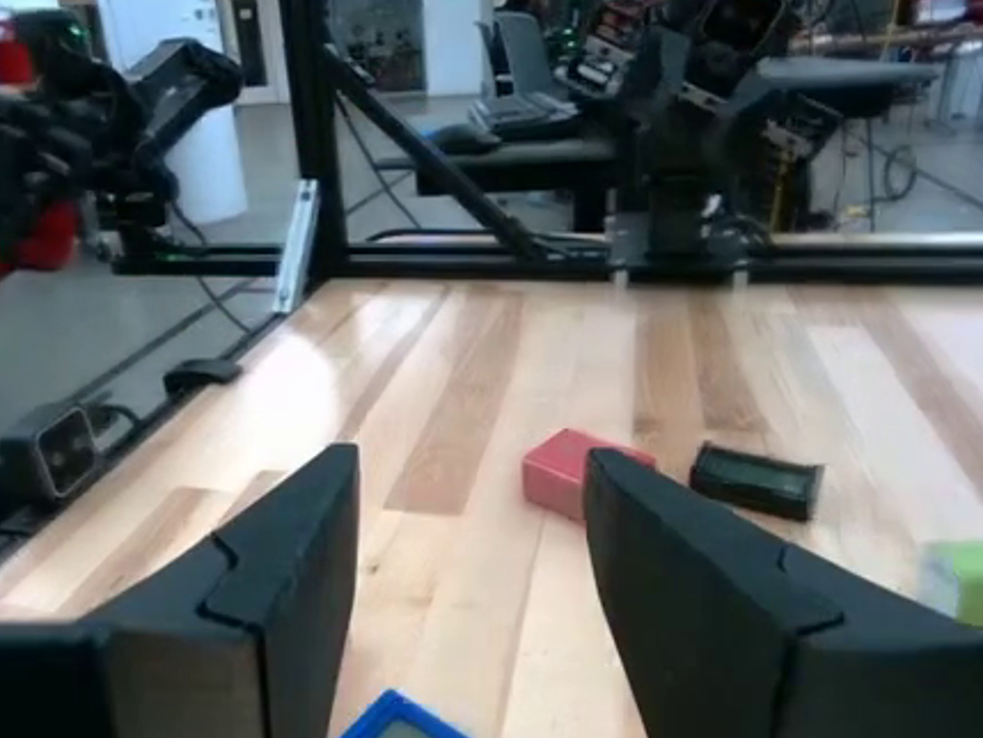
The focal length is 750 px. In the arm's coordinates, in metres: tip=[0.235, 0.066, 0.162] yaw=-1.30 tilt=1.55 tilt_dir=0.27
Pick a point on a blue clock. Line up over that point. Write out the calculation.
Blue clock: at (386, 727)
Spot straight below the gripper: below the image
Gap right in the image ~ -0.026 m
Gap up in the image ~ 0.105 m
Image right, in the arm's axes = (cos(yaw), sin(yaw)) = (cos(-1.30), sin(-1.30)) = (0.267, -0.964)
Image up, in the arm's axes = (-sin(yaw), cos(yaw)) = (0.964, 0.267)
Move = gap right * image right + gap up * image up = -0.026 * (0.267, -0.964) + 0.105 * (0.964, 0.267) = (0.094, 0.053) m
Goal = tip + move = (0.235, 0.066) + (0.094, 0.053) = (0.329, 0.119) m
Distance to move = sqrt(0.094**2 + 0.053**2) = 0.108 m
Lined up before the move (within 0.02 m)? 0.108 >= 0.02, so no
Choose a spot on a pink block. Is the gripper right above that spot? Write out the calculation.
Pink block: at (553, 468)
Spot straight below the gripper: below the image
Gap right in the image ~ 0.061 m
Gap up in the image ~ 0.252 m
Image right, in the arm's axes = (cos(yaw), sin(yaw)) = (cos(-1.30), sin(-1.30)) = (0.267, -0.964)
Image up, in the arm's axes = (-sin(yaw), cos(yaw)) = (0.964, 0.267)
Move = gap right * image right + gap up * image up = 0.061 * (0.267, -0.964) + 0.252 * (0.964, 0.267) = (0.259, 0.008) m
Goal = tip + move = (0.235, 0.066) + (0.259, 0.008) = (0.494, 0.074) m
Distance to move = sqrt(0.259**2 + 0.008**2) = 0.259 m
Lined up (within 0.02 m)? 0.259 >= 0.02, so no
